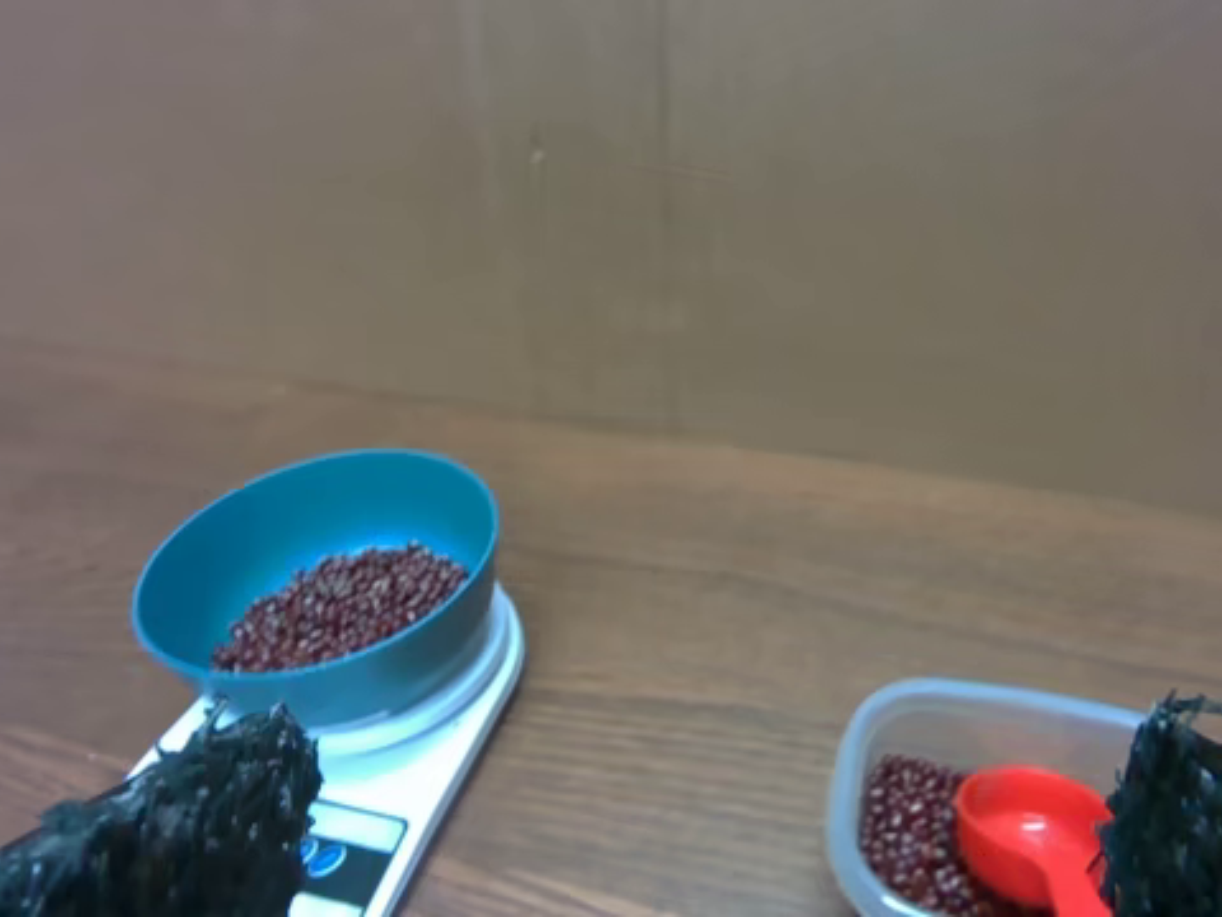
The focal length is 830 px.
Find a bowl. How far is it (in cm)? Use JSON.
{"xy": [372, 497], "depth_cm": 48.2}
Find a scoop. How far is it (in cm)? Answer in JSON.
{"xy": [1029, 813], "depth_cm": 36.7}
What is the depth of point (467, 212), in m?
0.624
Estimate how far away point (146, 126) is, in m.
0.662
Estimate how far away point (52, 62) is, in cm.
65.3
